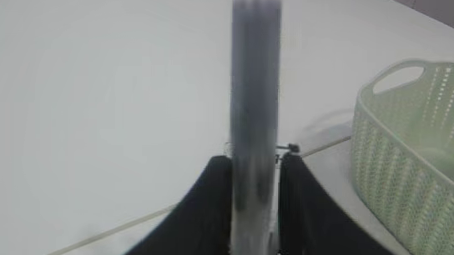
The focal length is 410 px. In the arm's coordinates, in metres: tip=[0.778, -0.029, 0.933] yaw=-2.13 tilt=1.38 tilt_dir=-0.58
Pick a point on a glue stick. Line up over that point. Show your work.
Glue stick: pixel (254, 140)
Going straight down, the gripper lands at: (256, 183)
Gap right in the picture ≈ -0.003 m
Gap up in the picture ≈ 0.001 m
Picture right, in the arm's axes = (cos(yaw), sin(yaw)) = (cos(-2.13), sin(-2.13)) = (-0.531, -0.848)
Picture up, in the arm's axes = (-sin(yaw), cos(yaw)) = (0.848, -0.531)
Move = gap right · picture right + gap up · picture up = -0.003 · (-0.531, -0.848) + 0.001 · (0.848, -0.531) = (0.002, 0.002) m
Goal = tip + move = (0.778, -0.029) + (0.002, 0.002) = (0.780, -0.027) m
Distance to move = √(0.002² + 0.002²) = 0.003 m
Already lined up (within 0.02 m)? 0.003 < 0.02, so yes
